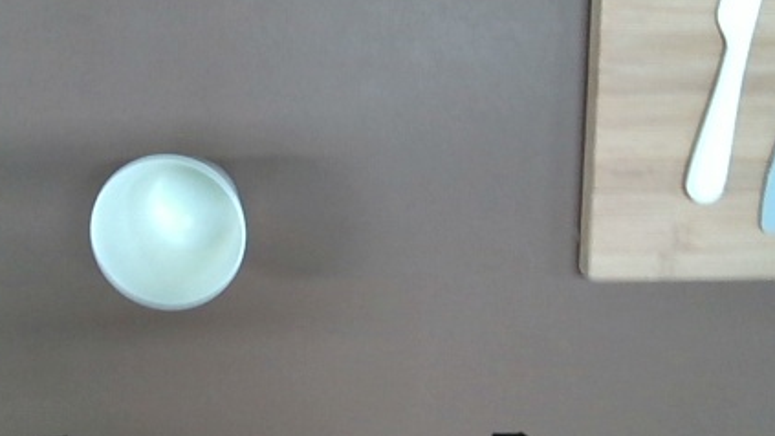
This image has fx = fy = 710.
For the cup, the width is 7.7 cm.
